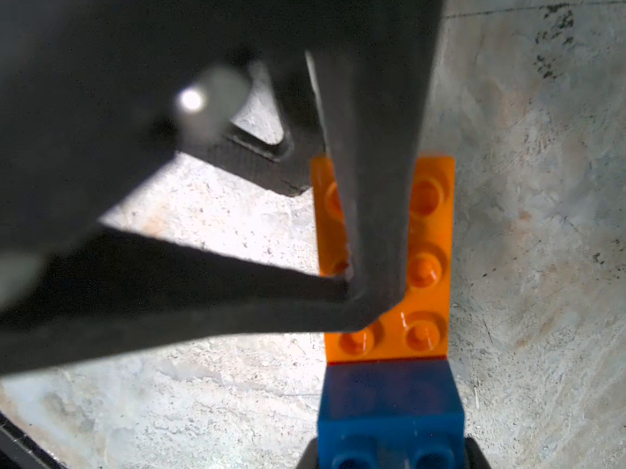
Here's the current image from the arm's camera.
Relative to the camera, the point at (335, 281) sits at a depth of 0.07 m.
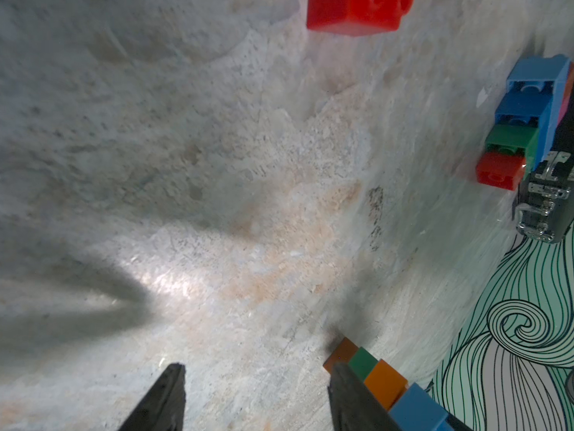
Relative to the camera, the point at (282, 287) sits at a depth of 0.15 m.
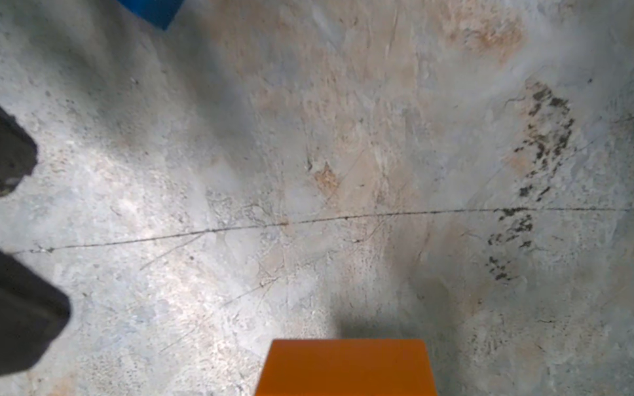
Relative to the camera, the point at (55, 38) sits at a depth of 0.14 m.
